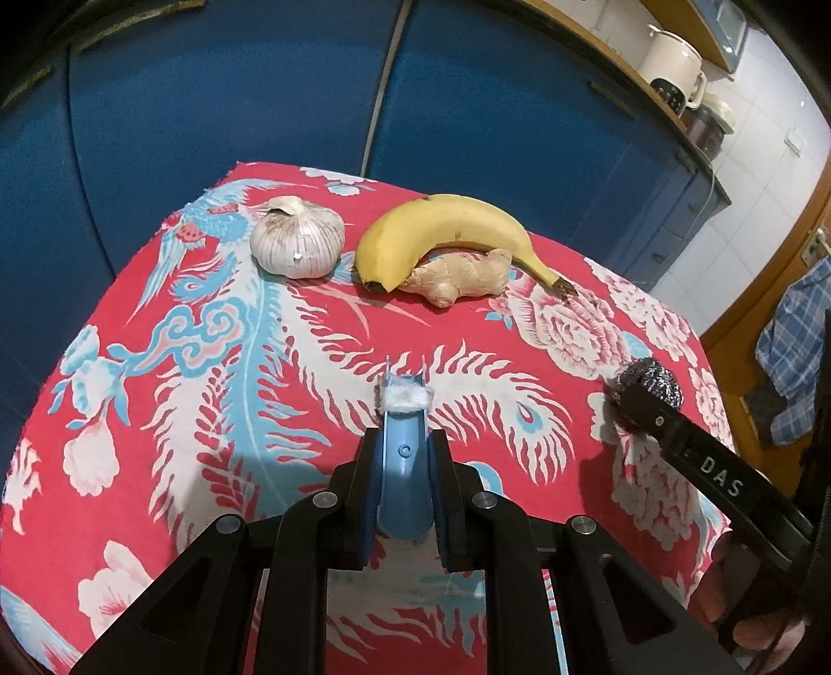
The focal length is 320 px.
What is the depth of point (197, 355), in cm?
13.0
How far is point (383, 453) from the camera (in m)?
0.12
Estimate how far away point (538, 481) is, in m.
0.14
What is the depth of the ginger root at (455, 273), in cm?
18.5
